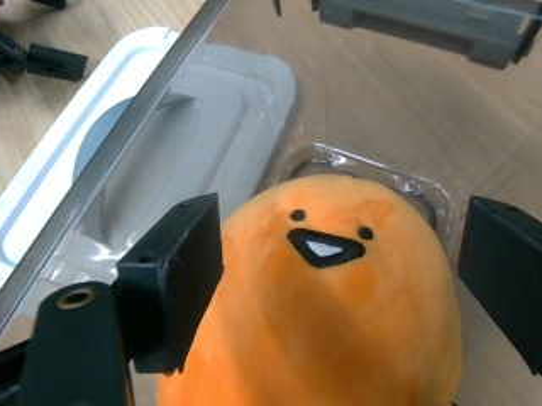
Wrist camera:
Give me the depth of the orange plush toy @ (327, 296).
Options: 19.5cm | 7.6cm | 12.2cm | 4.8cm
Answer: 12.2cm
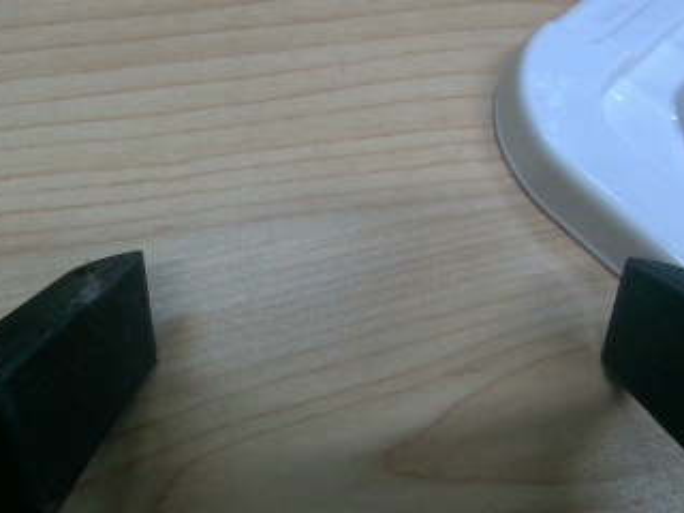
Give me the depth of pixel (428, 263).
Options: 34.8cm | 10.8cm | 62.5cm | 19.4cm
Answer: 10.8cm
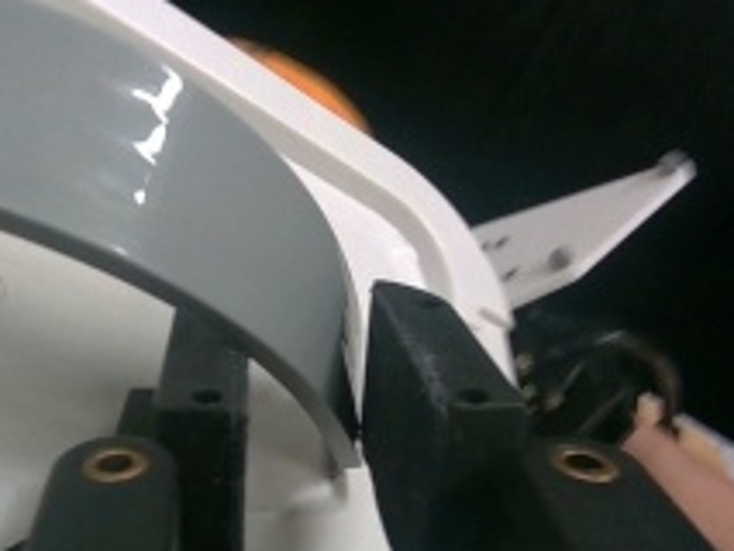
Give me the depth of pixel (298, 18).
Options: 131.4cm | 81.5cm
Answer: 131.4cm
